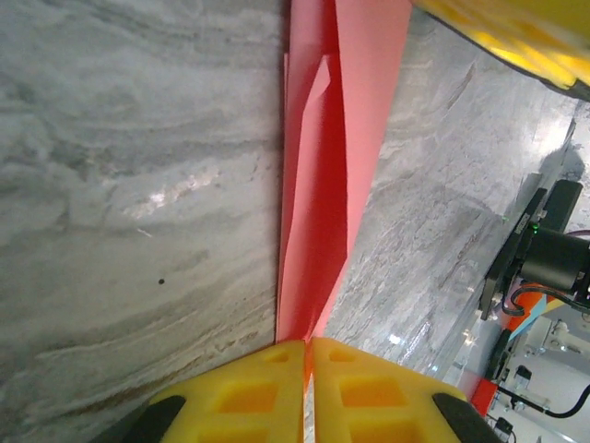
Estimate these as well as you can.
Expressed in the hand's own frame, the displacement to the paper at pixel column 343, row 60 is zero inches to the right, three inches up and zero inches forward.
